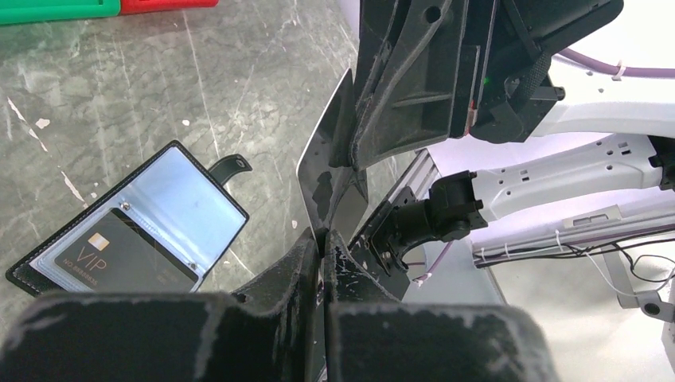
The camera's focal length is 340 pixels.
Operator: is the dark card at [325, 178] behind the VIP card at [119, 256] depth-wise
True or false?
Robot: false
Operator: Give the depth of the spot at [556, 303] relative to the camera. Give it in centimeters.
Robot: 85.3 cm
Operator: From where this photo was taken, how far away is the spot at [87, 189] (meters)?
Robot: 0.253 m
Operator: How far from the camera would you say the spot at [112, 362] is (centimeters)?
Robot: 3.0 cm
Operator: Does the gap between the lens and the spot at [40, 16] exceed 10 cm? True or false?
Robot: true
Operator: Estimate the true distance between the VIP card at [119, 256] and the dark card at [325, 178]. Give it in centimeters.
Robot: 18.5 cm
